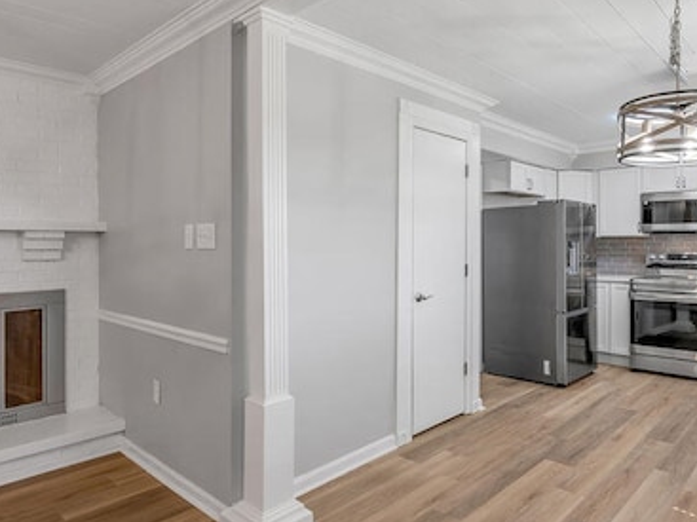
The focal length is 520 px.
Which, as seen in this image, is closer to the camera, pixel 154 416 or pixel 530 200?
pixel 154 416

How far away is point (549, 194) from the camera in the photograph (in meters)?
5.22

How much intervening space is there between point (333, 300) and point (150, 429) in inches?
52.2

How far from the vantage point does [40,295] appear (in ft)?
11.7

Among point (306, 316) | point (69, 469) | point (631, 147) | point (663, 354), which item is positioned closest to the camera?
point (631, 147)

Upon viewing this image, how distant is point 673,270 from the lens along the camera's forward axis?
16.5ft

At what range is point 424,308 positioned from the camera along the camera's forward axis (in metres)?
3.43

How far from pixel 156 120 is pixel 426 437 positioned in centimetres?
251

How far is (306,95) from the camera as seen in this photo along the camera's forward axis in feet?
8.87

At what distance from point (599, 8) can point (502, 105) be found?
168 cm

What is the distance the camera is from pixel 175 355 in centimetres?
288

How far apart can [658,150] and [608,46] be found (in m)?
0.81

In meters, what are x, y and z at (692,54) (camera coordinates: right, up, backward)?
(1.99, 1.20, -2.78)

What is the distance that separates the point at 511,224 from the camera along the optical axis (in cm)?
467

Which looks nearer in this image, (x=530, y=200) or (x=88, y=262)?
(x=88, y=262)

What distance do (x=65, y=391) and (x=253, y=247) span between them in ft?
6.86

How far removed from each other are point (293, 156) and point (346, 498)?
1.74 meters

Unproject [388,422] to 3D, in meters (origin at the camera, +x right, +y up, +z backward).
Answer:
(0.26, -1.00, -3.15)

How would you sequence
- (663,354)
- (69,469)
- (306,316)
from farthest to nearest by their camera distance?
(663,354) > (69,469) > (306,316)

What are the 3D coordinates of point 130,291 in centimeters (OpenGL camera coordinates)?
(-130, -19, -334)

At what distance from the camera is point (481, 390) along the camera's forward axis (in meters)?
4.41

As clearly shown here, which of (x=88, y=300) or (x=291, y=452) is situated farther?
(x=88, y=300)

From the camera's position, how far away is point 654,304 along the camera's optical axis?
4624 millimetres
